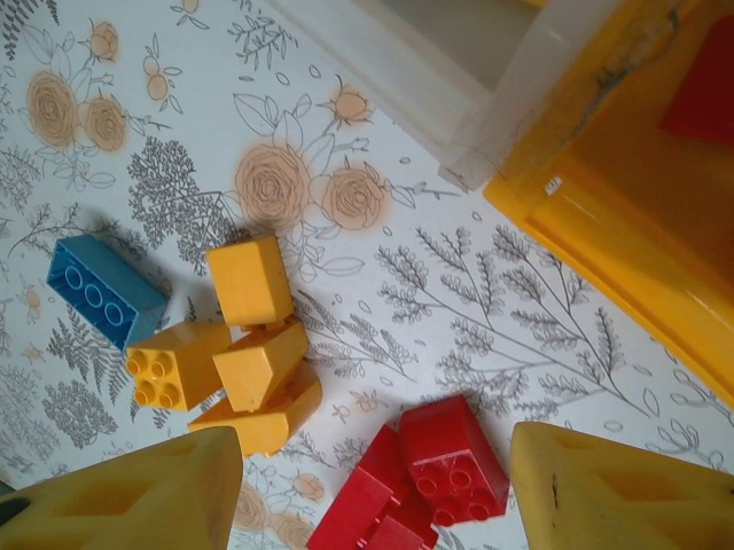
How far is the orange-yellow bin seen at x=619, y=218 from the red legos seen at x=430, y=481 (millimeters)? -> about 131 mm
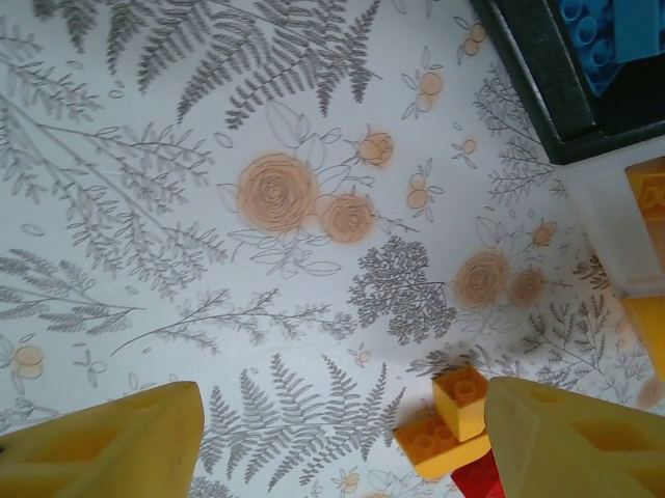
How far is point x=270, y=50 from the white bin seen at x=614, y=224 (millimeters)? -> about 215 mm
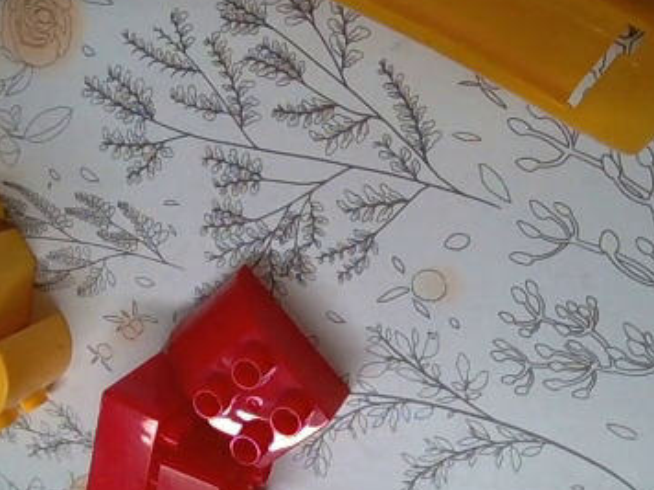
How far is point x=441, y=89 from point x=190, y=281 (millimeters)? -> about 91 mm
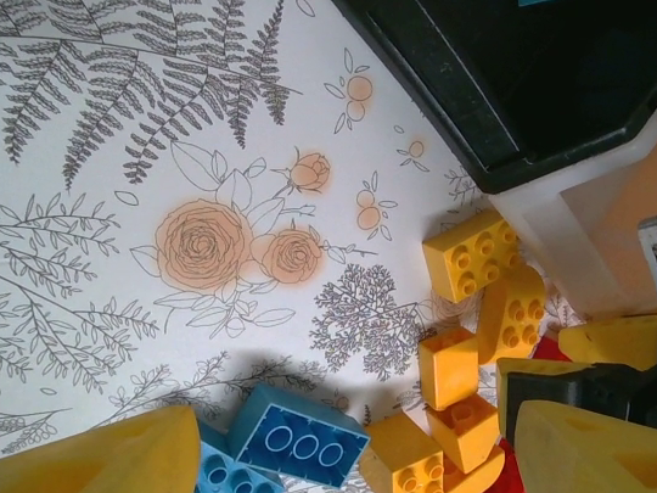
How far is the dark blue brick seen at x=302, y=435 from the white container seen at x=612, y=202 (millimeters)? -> about 249 mm
